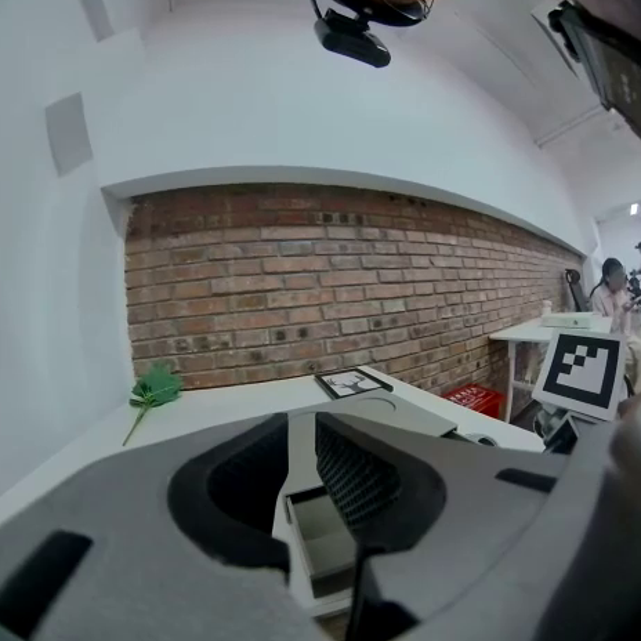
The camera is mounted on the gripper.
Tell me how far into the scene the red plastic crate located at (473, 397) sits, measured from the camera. The camera is 70.1 cm from the red plastic crate located at (473, 397).
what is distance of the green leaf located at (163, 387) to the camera 49.2 cm or so.
